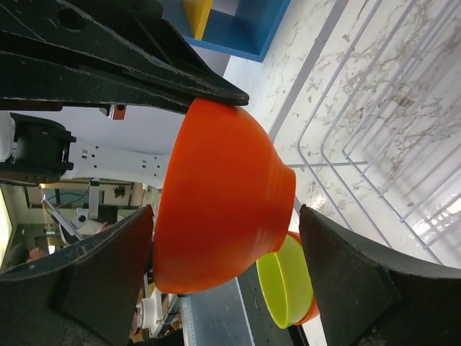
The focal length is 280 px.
Query: if the hand moves 0.3 m straight ahead, does it still fall short of the rack seen at x=375, y=151
Yes or no?
Result: no
Query: Does the end effector need a leftward or rightward shift to align with the rack seen at x=375, y=151?
Result: right
Query: Is 0.01 m more than the distance from the fingertips to the outer orange bowl seen at x=227, y=194? Yes or no?
Result: no
